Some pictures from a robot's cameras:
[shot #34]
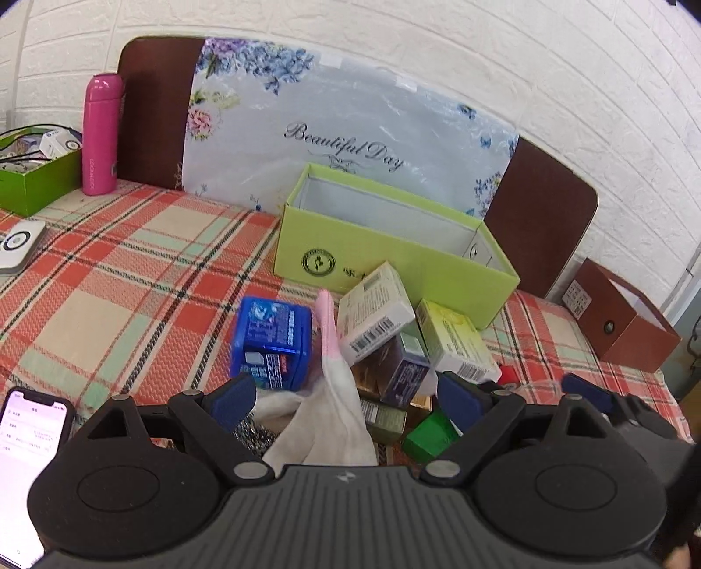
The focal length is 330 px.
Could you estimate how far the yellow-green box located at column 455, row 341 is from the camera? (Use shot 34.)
0.290 m
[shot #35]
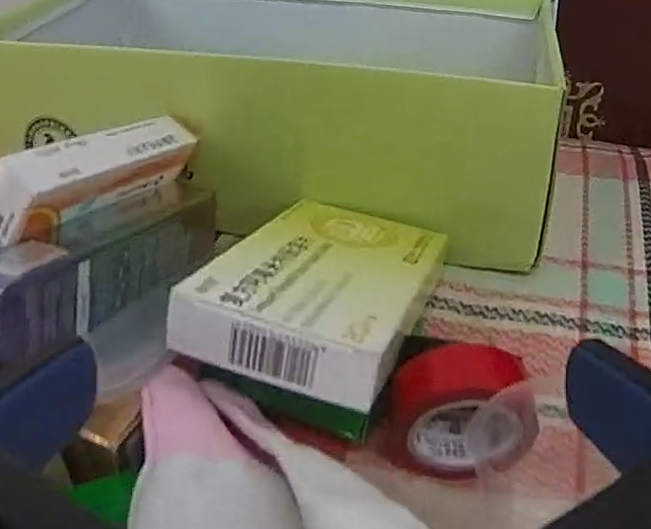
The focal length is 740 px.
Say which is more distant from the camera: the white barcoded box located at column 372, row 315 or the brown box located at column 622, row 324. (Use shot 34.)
The brown box
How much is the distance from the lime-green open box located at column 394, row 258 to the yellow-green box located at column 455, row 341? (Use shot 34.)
0.108 m
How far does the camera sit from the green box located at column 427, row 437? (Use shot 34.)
0.232 m
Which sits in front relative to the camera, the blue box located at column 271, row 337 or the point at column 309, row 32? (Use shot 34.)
The blue box located at column 271, row 337
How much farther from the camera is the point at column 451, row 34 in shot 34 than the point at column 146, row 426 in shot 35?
0.126 m
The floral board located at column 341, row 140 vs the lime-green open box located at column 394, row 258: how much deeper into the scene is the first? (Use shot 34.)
0.085 m
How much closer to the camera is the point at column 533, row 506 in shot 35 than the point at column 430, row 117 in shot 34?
0.171 m
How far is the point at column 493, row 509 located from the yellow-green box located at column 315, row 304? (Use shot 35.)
0.087 m
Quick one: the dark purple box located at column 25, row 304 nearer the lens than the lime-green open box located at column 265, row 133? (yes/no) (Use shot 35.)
Yes
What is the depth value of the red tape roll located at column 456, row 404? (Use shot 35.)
0.220 m
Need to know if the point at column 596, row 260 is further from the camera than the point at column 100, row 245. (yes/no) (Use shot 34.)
Yes
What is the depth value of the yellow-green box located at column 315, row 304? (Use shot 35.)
0.232 m
